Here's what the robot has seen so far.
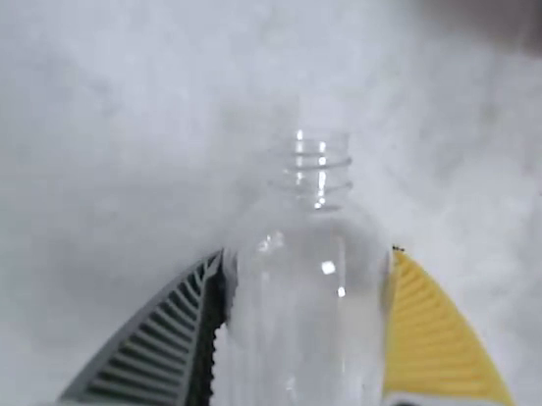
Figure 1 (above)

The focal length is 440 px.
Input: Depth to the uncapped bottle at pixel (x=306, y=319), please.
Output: ~0.135 meters
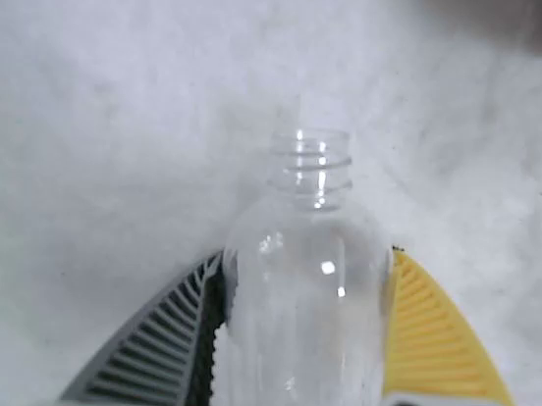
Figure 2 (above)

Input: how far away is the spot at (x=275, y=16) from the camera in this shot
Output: ~0.114 meters
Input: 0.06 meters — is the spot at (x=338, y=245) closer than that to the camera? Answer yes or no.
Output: no
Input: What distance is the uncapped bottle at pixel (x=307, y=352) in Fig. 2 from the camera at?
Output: ~0.140 meters
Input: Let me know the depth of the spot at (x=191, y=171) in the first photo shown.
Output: ~0.129 meters
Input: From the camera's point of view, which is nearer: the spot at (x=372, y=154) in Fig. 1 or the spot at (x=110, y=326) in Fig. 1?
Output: the spot at (x=372, y=154) in Fig. 1
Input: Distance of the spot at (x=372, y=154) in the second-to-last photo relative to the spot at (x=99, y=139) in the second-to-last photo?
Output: ~0.078 meters
